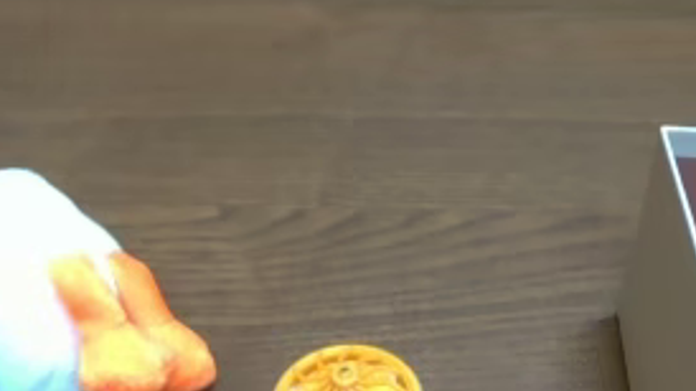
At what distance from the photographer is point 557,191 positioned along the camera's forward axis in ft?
1.36

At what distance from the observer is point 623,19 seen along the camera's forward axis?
0.59 metres

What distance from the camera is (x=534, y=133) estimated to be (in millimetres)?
460

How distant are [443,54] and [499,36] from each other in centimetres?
4.9

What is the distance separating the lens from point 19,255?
0.27 m

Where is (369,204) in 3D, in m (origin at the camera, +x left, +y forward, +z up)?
(-0.012, 0.409, -0.005)

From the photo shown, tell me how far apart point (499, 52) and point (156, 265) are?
279 mm

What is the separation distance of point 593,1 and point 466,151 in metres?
0.22

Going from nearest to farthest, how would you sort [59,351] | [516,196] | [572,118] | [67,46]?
[59,351], [516,196], [572,118], [67,46]

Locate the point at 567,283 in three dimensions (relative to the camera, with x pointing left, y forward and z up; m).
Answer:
(-0.098, 0.356, -0.039)

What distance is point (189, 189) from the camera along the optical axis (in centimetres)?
42.3

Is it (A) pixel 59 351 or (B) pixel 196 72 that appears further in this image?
(B) pixel 196 72

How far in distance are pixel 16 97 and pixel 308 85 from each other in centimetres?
16.8

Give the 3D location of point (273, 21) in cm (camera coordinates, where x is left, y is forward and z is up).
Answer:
(5.0, 58.7, 12.1)

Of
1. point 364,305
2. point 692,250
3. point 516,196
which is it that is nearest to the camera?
point 692,250

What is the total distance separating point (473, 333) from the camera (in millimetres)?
334

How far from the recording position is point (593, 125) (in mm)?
464

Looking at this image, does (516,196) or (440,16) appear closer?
(516,196)

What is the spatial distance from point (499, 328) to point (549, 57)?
10.28 inches

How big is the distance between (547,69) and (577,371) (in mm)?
259

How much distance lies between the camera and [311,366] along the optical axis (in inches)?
11.41

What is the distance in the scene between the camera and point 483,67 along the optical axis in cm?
52.6
